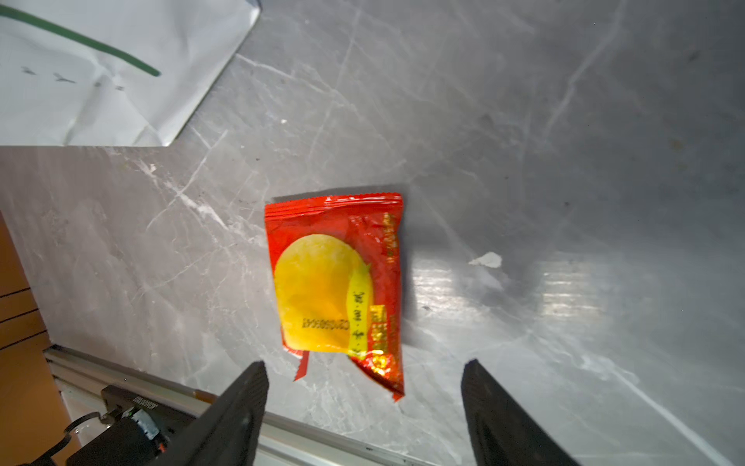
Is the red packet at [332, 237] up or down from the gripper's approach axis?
up
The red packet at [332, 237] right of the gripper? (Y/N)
N
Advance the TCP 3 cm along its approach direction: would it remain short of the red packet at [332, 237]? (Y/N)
Y
